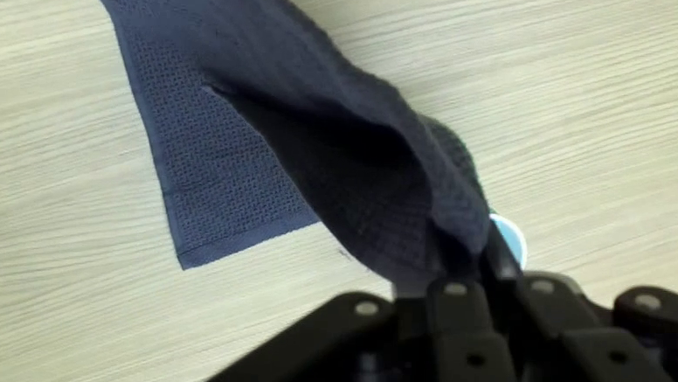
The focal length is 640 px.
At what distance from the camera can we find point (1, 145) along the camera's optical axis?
45.8 centimetres

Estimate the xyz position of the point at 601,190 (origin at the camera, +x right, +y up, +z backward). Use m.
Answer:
(0.249, 0.001, -0.601)

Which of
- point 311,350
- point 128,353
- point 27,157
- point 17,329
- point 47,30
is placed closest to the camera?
point 311,350

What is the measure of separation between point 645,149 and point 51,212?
517 millimetres

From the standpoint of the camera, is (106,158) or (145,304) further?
(145,304)

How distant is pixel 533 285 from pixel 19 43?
40.6 cm

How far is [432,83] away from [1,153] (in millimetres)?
325

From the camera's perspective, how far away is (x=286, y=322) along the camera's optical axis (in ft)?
1.960

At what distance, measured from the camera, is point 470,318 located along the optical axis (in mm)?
113

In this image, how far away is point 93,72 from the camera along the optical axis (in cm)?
44.6

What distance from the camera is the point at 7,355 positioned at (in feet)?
1.802

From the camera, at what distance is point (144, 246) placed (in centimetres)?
52.5

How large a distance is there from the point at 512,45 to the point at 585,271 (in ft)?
0.897

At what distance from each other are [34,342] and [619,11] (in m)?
0.559

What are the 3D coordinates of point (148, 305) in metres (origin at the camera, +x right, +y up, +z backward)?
(-0.165, -0.099, -0.554)

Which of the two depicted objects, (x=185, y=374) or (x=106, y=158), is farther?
(x=185, y=374)

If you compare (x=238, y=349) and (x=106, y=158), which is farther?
(x=238, y=349)

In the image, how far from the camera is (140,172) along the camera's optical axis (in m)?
0.491

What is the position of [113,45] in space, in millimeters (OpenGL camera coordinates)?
(-155, 100, -439)

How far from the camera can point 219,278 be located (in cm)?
55.6

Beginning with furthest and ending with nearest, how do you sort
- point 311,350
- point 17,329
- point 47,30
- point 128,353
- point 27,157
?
point 128,353, point 17,329, point 27,157, point 47,30, point 311,350

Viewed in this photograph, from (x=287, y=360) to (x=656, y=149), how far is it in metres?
0.578

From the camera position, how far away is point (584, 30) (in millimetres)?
512
